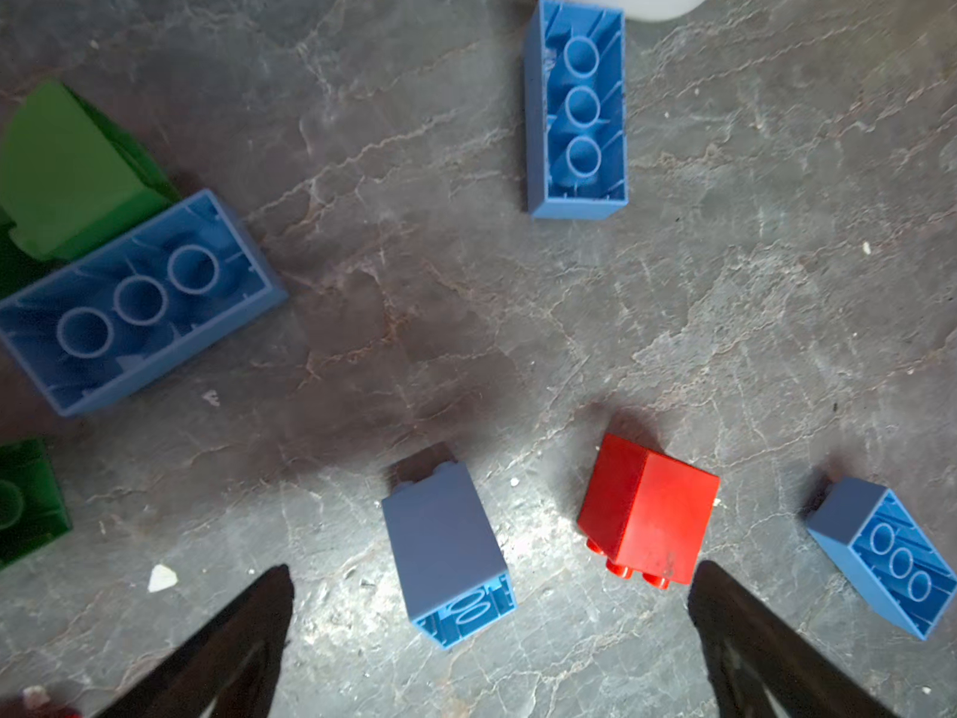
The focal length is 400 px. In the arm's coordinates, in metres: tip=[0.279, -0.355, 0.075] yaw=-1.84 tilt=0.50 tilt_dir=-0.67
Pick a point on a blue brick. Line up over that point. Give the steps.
Blue brick: at (98, 327)
Spot straight below the gripper: (463, 523)
Gap right in the picture ≈ -0.104 m
Gap up in the picture ≈ 0.058 m
Picture right, in the arm's axes = (cos(yaw), sin(yaw)) = (cos(-1.84), sin(-1.84)) = (-0.266, -0.964)
Picture up, in the arm's axes = (-sin(yaw), cos(yaw)) = (0.964, -0.266)
Move = gap right * picture right + gap up * picture up = -0.104 * (-0.266, -0.964) + 0.058 * (0.964, -0.266) = (0.084, 0.085) m
New position = tip + move = (0.279, -0.355) + (0.084, 0.085) = (0.363, -0.270) m
Distance to move = sqrt(0.084^2 + 0.085^2) = 0.120 m
Lined up before moving (within 0.02 m)? 0.120 >= 0.02, so no
